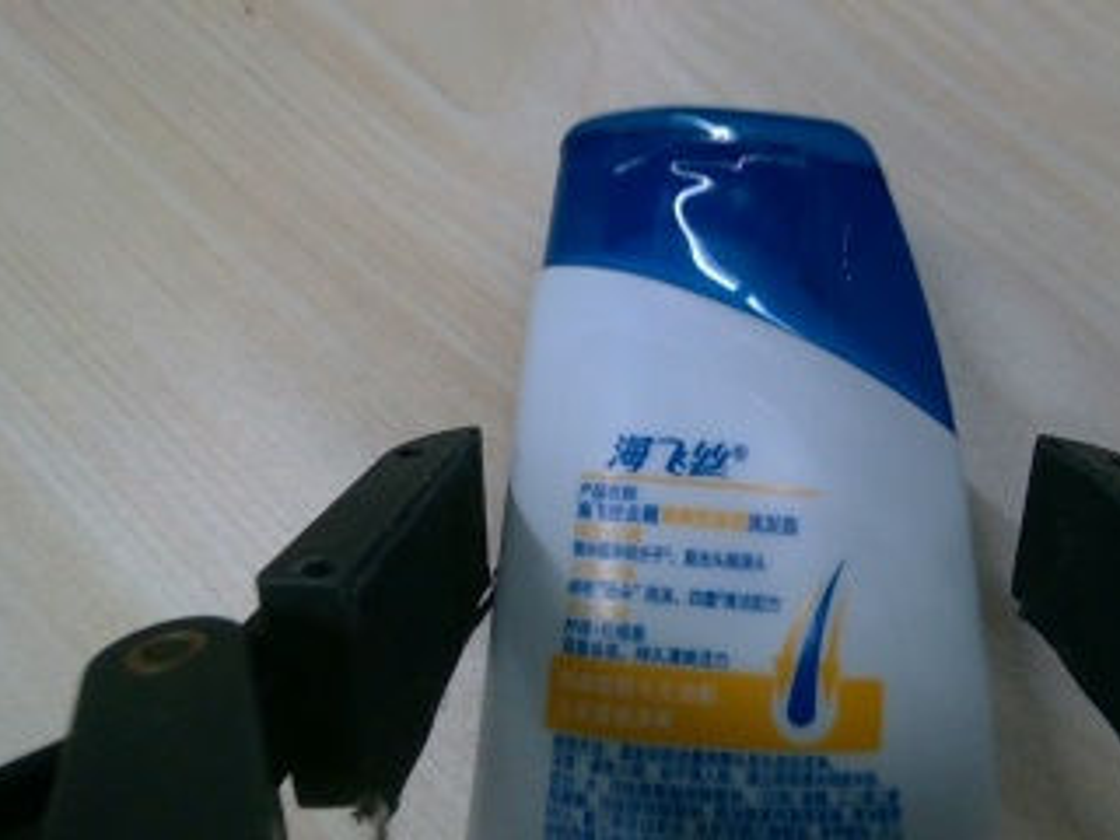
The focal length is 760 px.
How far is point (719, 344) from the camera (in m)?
0.08
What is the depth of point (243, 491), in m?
0.12
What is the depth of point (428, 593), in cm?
7.8
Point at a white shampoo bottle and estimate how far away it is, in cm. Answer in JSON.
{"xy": [733, 579], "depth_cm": 7.8}
